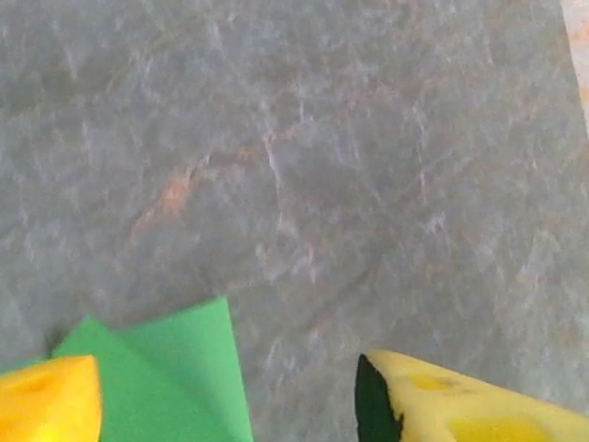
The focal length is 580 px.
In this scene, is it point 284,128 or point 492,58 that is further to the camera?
point 492,58

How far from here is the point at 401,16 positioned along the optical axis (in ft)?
1.275

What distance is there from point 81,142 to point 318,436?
0.568 ft

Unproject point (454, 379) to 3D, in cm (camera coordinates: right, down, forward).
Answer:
(2.2, 2.2, 8.6)

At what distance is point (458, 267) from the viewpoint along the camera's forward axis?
1.315ft

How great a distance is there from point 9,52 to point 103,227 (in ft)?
0.229

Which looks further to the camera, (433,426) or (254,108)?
(254,108)

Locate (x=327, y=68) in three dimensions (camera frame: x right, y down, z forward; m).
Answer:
(0.018, -0.085, 0.320)

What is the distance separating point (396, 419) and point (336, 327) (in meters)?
0.222

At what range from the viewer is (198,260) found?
237mm

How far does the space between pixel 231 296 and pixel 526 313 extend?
30.1cm

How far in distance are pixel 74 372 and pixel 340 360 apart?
22.6cm

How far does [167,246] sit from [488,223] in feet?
0.944

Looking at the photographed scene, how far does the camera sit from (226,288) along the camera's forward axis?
0.247 metres

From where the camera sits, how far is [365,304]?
319 mm

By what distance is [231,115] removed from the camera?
261 millimetres

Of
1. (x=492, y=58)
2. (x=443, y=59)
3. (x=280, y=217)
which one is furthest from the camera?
(x=492, y=58)

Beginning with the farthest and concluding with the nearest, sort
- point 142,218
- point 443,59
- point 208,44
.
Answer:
point 443,59
point 208,44
point 142,218

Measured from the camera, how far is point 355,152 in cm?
32.9

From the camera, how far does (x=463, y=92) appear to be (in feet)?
1.449

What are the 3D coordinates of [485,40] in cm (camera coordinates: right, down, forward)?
(15.6, -14.9, 48.7)

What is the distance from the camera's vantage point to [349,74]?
0.335 metres

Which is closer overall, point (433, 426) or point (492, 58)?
point (433, 426)
